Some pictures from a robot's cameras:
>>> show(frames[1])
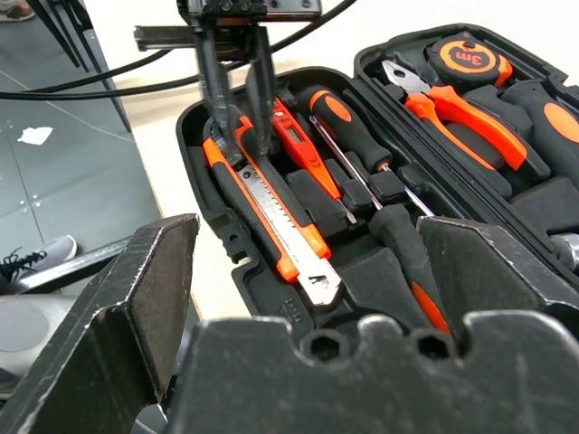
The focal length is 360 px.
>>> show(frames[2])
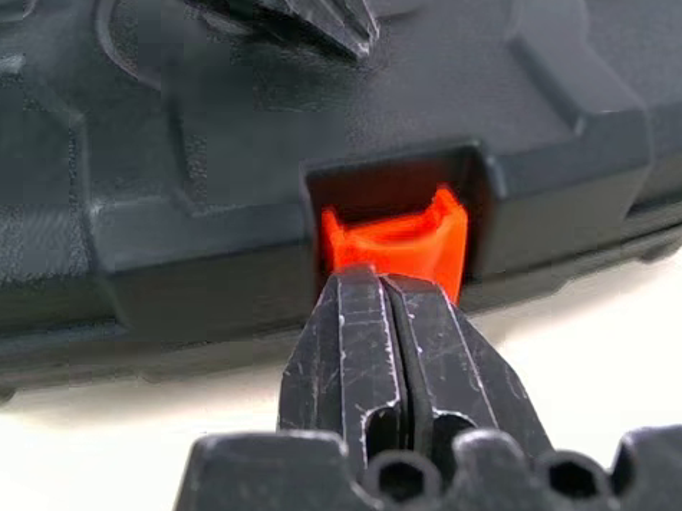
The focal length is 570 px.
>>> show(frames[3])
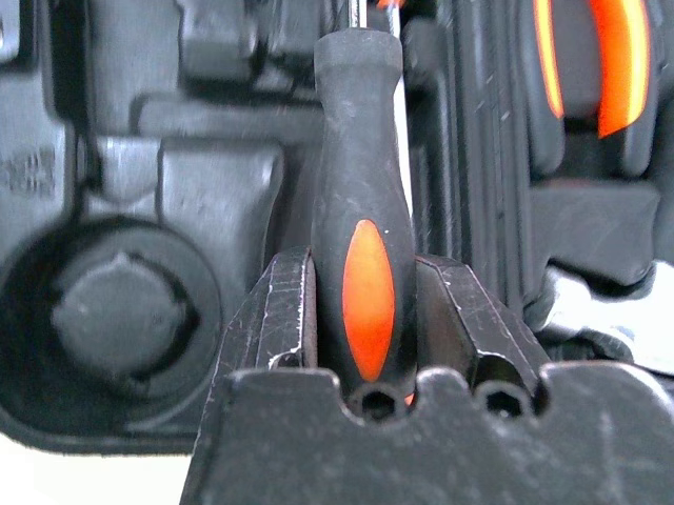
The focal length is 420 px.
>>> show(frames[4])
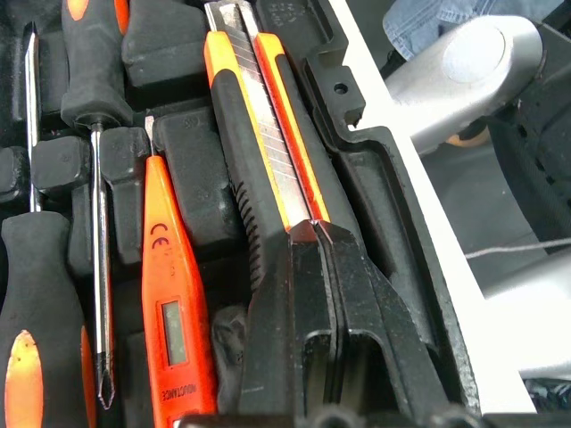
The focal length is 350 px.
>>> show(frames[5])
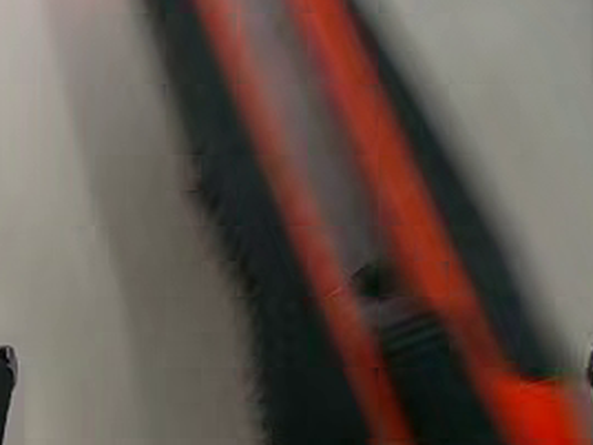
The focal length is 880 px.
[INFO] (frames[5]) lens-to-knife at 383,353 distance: 0.11 meters
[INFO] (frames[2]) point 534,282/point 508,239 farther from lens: Point 534,282
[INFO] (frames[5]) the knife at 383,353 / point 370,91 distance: 0.04 meters
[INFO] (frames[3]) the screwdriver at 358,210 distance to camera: 0.08 meters
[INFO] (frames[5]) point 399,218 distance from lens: 0.11 meters
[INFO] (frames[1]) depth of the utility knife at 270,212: 0.21 meters
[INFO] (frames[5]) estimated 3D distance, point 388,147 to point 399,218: 0.01 meters
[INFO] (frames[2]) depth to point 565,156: 0.11 meters
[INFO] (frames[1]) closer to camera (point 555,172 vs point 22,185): Point 555,172
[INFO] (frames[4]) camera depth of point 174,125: 0.12 meters
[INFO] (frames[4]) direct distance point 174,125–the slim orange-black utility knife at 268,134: 0.03 meters
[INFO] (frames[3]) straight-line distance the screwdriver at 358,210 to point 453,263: 0.02 meters
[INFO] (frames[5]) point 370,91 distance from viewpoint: 0.12 meters
